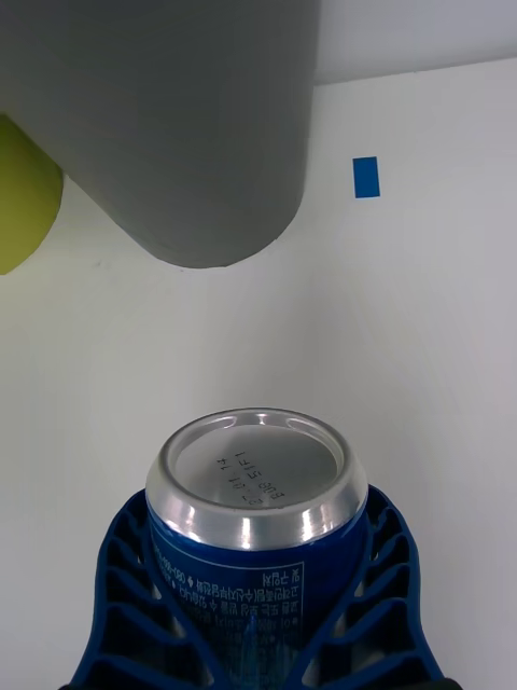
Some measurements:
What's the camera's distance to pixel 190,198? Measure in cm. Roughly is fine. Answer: Around 24 centimetres.
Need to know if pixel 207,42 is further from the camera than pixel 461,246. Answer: No.
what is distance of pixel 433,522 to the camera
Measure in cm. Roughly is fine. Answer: Around 26 centimetres.
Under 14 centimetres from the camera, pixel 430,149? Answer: No.
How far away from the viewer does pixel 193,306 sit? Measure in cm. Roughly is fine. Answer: Around 32 centimetres.
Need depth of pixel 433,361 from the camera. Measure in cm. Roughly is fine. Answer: Around 28 centimetres.
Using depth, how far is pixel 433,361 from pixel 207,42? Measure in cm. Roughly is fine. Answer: Around 23 centimetres.
